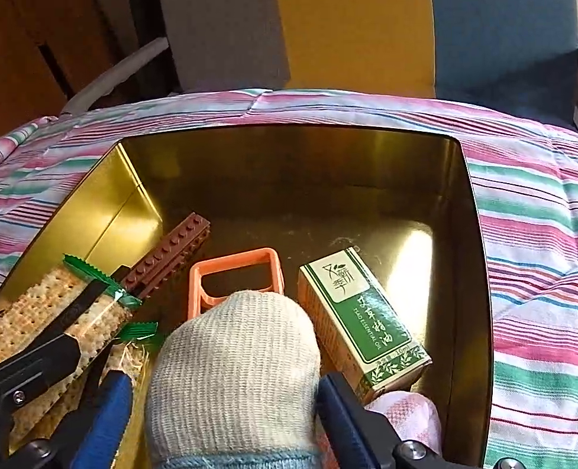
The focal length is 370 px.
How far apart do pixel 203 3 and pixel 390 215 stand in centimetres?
94.0

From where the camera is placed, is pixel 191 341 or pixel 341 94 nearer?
pixel 191 341

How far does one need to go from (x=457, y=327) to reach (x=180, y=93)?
1126mm

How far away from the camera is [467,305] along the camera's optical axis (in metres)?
0.162

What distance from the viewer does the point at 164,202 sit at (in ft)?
0.984

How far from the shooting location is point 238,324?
11.7 cm

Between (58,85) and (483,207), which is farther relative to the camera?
(58,85)

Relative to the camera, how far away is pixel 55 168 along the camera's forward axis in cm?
41.7

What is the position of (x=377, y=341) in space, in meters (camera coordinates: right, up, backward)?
(0.039, -0.044, -0.147)

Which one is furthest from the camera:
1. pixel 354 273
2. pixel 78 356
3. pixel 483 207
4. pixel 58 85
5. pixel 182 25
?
pixel 58 85

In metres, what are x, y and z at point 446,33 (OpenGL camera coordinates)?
(0.381, 0.467, -0.693)

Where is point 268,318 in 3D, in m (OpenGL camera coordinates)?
(-0.007, -0.028, -0.120)

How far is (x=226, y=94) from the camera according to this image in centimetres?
43.7

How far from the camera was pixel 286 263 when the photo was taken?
0.228m

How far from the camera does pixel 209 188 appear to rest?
299 millimetres

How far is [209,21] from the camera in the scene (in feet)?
2.928

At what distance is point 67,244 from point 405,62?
32.33 inches

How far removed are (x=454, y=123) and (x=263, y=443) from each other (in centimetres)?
32.8

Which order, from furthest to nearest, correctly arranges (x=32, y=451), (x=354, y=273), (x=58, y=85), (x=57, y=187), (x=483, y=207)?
(x=58, y=85), (x=57, y=187), (x=483, y=207), (x=354, y=273), (x=32, y=451)

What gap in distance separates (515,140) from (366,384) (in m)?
0.289

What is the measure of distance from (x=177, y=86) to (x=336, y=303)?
1.181 meters

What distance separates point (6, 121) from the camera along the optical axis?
917 mm

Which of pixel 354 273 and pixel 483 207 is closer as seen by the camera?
pixel 354 273
